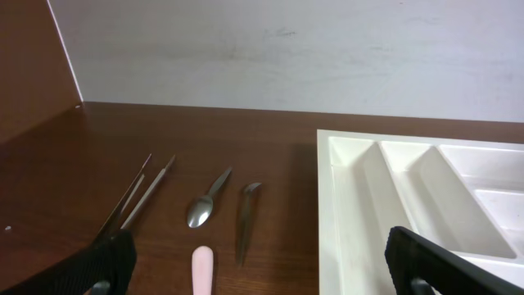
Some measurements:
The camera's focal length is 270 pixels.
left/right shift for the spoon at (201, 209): Left: 78 millimetres.
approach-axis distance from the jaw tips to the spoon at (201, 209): 197 millimetres.
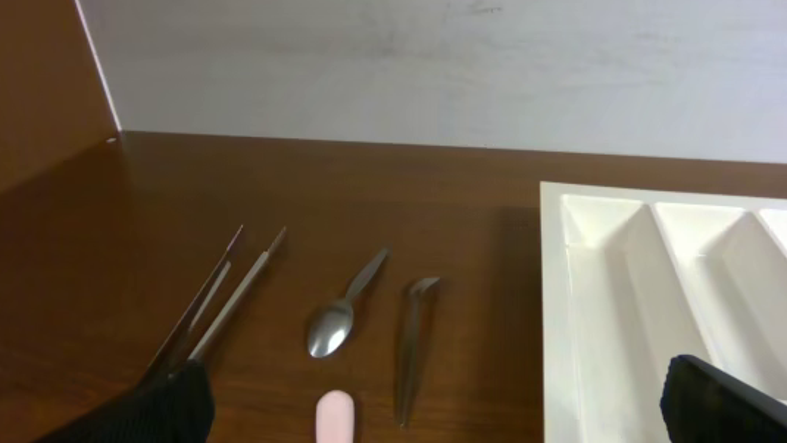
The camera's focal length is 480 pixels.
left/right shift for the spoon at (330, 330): Left: 77 millimetres.
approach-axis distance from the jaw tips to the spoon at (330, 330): 193 millimetres.
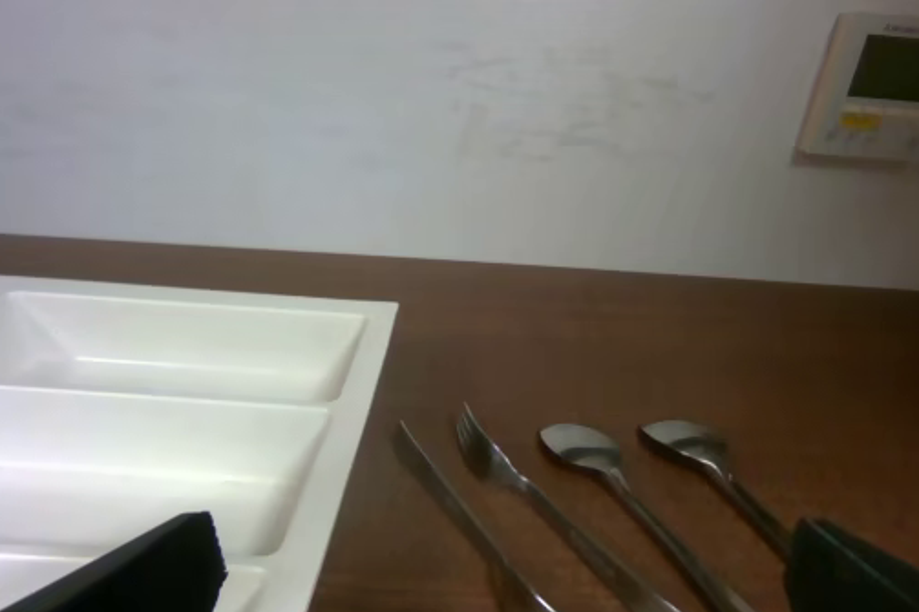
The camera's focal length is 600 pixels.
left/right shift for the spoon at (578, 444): Right: 50 millimetres.
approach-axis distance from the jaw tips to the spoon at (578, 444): 243 millimetres.
